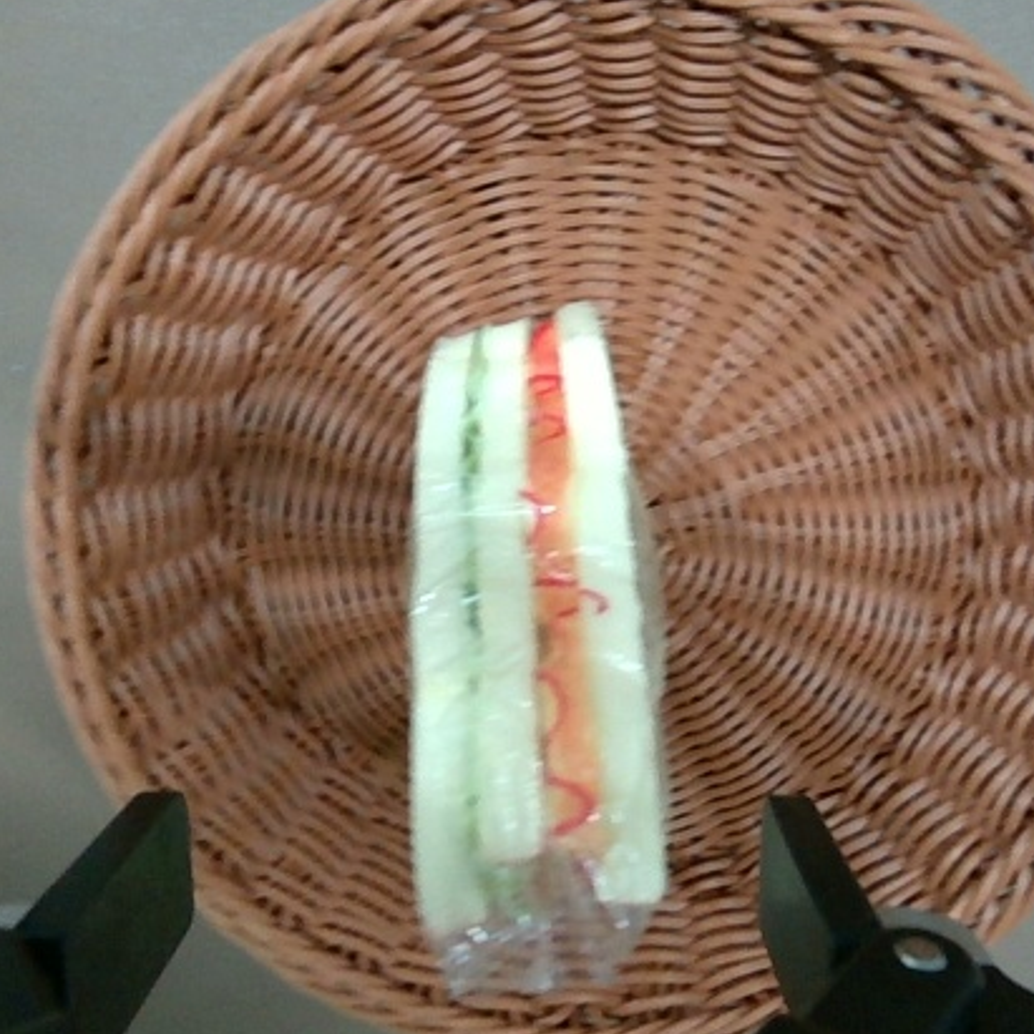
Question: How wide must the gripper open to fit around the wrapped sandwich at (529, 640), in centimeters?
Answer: 5.4 cm

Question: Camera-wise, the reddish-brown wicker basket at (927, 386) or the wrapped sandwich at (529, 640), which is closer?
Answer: the wrapped sandwich

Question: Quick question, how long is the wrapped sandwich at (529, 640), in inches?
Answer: 6.1 in

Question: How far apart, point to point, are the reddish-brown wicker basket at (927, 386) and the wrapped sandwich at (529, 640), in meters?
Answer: 0.143 m

